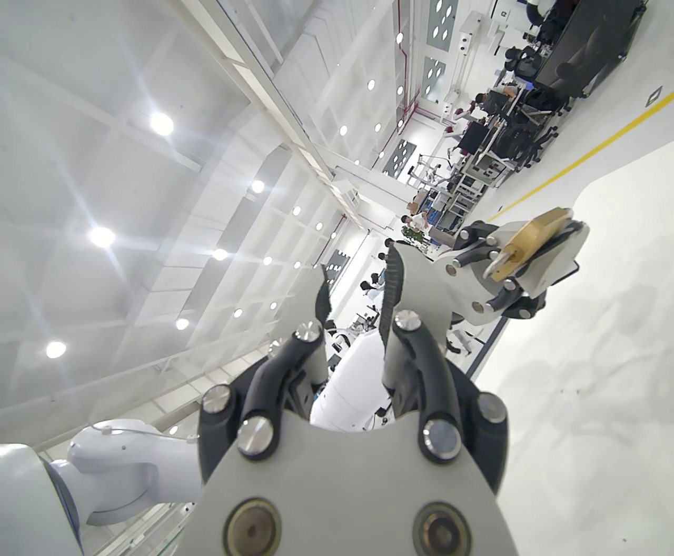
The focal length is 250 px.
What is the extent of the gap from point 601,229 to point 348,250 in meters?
6.30

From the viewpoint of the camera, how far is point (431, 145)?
602.4 cm

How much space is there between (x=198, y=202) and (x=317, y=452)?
404.3 cm

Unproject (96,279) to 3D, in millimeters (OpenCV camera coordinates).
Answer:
(-2955, 212, 2880)

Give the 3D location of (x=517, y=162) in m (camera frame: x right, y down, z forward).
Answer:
(2.845, -1.577, 3.860)

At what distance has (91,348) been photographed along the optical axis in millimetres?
3076

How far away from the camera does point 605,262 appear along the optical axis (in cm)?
31.8

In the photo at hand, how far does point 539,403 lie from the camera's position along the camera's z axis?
11.94 inches

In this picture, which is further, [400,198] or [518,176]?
[400,198]

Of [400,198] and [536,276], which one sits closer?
[536,276]

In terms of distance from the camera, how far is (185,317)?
167.93 inches

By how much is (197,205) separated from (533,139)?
500.6cm

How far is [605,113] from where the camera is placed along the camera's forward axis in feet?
6.76

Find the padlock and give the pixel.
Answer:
(532, 239)

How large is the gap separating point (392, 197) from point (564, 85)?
3.05 m

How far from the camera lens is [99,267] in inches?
112.71

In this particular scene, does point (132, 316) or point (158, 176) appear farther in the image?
point (132, 316)

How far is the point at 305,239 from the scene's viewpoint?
20.444 feet
